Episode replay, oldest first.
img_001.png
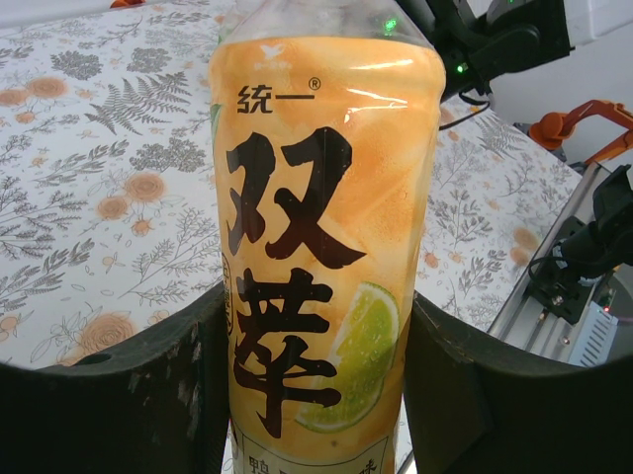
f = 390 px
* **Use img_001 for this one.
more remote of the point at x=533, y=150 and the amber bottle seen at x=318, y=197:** The point at x=533, y=150
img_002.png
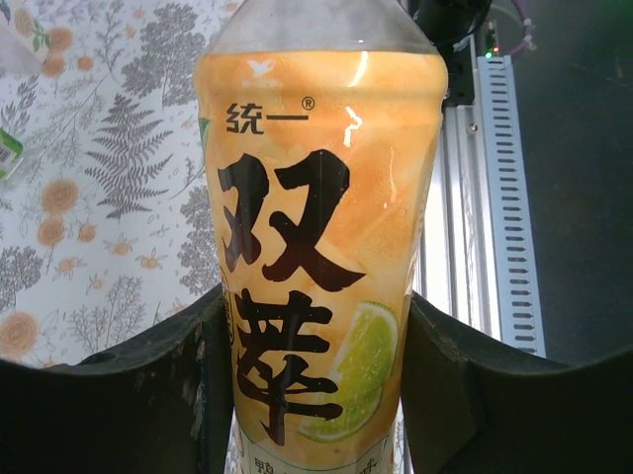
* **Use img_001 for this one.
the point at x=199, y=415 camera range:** 9.4 centimeters
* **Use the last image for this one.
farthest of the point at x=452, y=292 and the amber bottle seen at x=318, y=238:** The point at x=452, y=292
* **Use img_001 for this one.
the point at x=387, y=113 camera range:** 8.1 centimeters
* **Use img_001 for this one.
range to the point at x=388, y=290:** 9.3 centimeters
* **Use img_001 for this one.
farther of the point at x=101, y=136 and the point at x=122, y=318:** The point at x=101, y=136
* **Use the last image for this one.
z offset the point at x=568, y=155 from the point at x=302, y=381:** 32.8 centimeters
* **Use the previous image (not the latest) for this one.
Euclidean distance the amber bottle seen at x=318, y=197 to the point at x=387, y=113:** 2.3 centimeters
